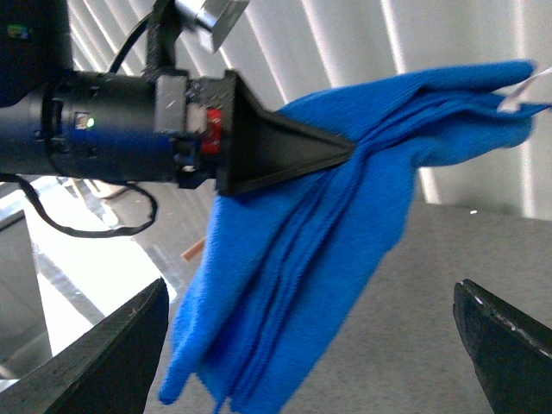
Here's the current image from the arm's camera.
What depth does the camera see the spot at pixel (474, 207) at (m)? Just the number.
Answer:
0.587
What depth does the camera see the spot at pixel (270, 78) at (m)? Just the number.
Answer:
0.741
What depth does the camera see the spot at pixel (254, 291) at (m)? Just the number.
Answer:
0.166
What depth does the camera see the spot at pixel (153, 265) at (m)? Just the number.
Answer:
0.877
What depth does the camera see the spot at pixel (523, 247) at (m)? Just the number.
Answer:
0.464
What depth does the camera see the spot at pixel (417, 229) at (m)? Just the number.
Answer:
0.583
